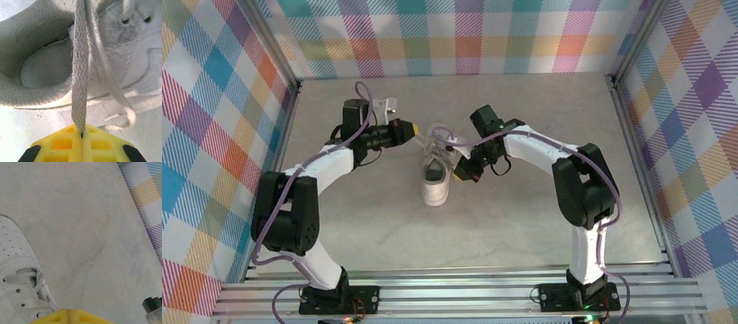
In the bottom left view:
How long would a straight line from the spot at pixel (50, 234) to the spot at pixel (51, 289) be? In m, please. Around 0.094 m.
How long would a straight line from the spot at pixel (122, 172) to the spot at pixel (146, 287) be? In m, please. Around 0.486 m.
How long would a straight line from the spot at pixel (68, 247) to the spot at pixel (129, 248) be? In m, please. Around 0.255 m.
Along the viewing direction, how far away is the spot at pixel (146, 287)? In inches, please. Somewhere near 21.5 in.
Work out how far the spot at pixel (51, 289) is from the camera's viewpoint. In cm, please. 28.5 cm or so.
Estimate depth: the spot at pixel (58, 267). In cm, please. It's 31.3 cm away.
